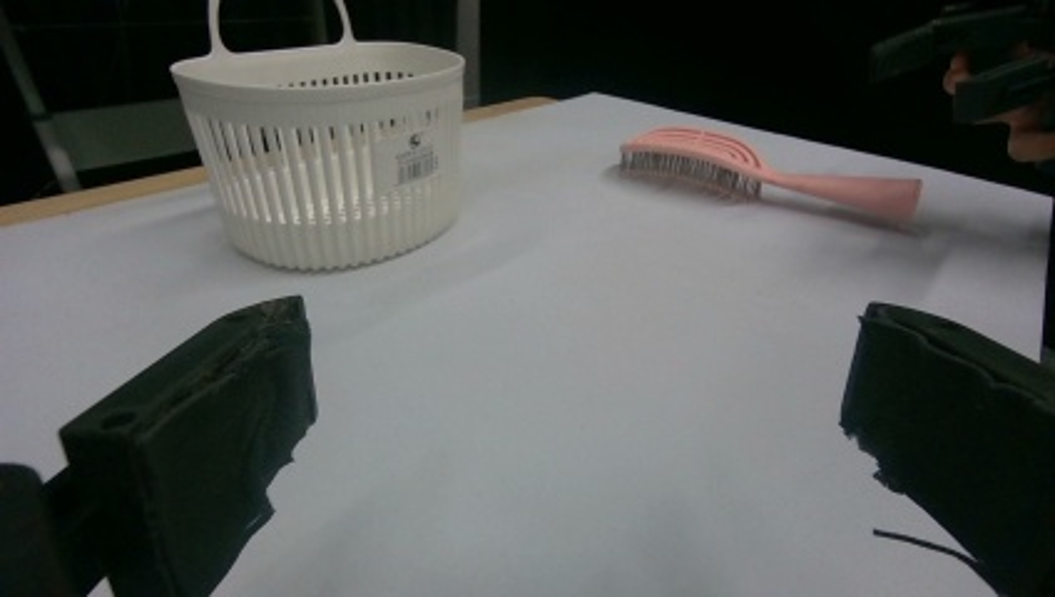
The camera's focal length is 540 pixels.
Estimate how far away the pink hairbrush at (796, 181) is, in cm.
40.0
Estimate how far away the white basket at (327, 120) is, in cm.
28.2
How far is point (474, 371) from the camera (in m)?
0.242
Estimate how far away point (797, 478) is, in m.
0.201
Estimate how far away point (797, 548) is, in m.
0.176
